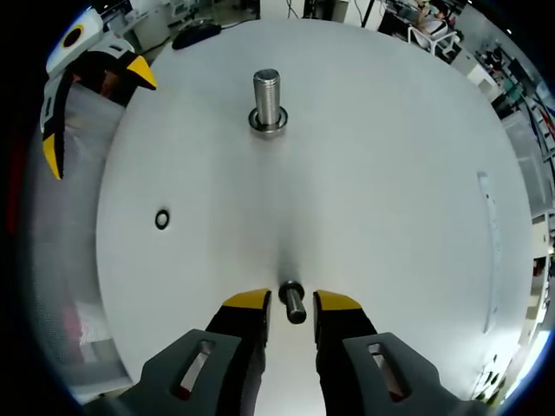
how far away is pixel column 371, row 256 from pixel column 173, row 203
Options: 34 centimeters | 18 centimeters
18 centimeters
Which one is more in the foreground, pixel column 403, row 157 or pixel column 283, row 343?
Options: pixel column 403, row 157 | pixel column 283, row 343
pixel column 283, row 343
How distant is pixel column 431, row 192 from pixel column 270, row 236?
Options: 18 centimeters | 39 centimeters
18 centimeters
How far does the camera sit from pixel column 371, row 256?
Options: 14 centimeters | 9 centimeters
14 centimeters
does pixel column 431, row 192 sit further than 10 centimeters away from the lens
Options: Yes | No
Yes
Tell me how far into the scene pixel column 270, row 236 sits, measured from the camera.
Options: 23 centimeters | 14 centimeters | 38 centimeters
14 centimeters
